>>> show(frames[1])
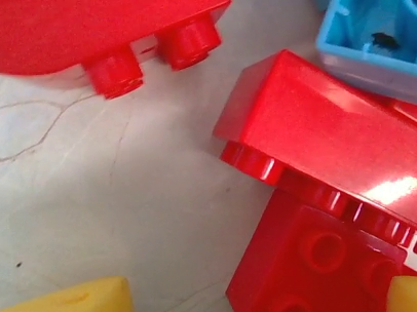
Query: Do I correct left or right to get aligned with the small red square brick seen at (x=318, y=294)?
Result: Right, that's it.
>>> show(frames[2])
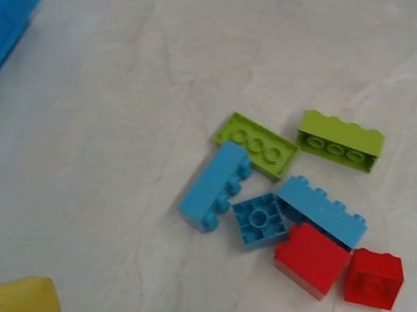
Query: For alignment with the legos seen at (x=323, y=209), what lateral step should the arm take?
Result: I'd say 4.6 cm right.
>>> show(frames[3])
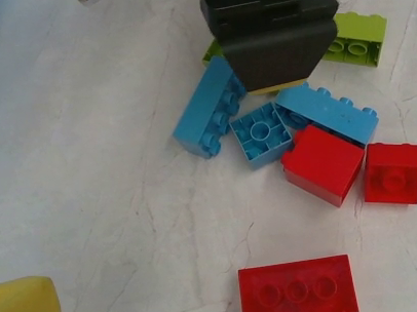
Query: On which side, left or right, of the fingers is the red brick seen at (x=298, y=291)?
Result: Confirmed: right.
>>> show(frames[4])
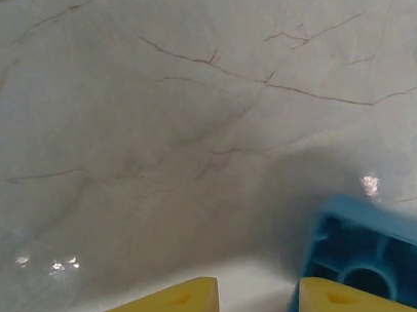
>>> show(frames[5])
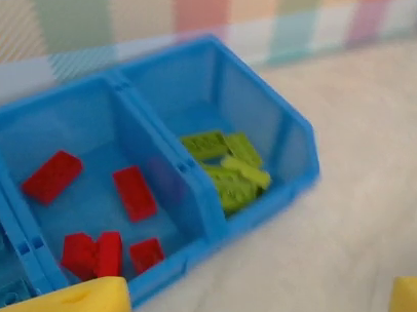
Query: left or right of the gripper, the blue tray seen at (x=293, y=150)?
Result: Should be right.
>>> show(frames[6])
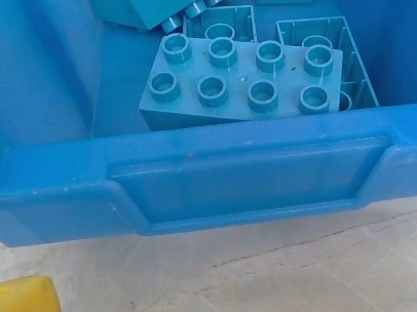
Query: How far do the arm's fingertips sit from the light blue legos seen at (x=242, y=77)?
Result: Estimated at 7.0 cm.
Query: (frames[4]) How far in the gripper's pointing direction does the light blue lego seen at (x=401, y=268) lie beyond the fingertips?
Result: Roughly 1.5 cm.
